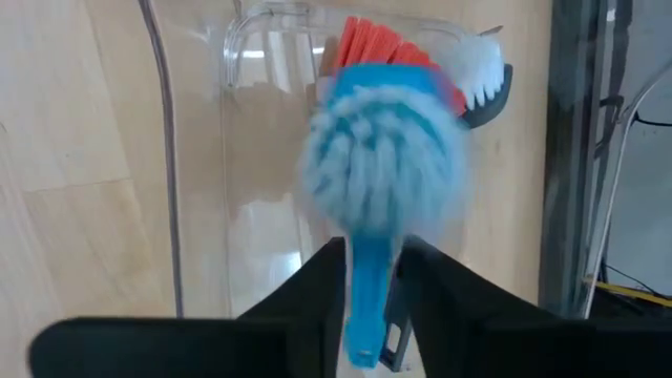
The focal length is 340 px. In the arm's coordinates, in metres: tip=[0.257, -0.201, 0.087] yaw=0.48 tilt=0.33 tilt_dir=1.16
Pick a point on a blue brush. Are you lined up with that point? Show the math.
Blue brush: at (383, 158)
Spot straight below the gripper: (370, 247)
Gap right in the picture ≈ 0.000 m
Gap up in the picture ≈ 0.029 m
Picture right, in the arm's axes = (cos(yaw), sin(yaw)) = (cos(0.48), sin(0.48)) = (0.887, 0.462)
Picture up, in the arm's axes = (-sin(yaw), cos(yaw)) = (-0.462, 0.887)
Move = gap right · picture right + gap up · picture up = 0.000 · (0.887, 0.462) + 0.029 · (-0.462, 0.887) = (-0.013, 0.026) m
New position = tip + move = (0.257, -0.201) + (-0.013, 0.026) = (0.244, -0.175) m
Distance to move = √((-0.013)² + 0.026²) = 0.029 m
Lined up (within 0.02 m)? 0.029 ≥ 0.02, so no
